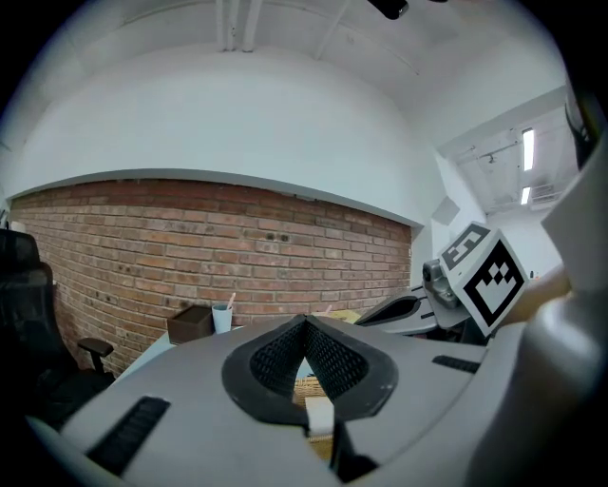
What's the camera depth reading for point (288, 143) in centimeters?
60.8 cm, roughly.
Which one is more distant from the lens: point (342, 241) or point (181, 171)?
That's point (342, 241).
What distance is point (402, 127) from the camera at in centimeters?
It's about 102.5 cm away.
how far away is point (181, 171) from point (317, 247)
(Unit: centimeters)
Estimated: 74.4 cm.
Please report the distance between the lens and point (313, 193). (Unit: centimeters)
Estimated at 67.5 cm.
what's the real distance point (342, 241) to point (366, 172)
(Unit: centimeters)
About 43.3 cm.
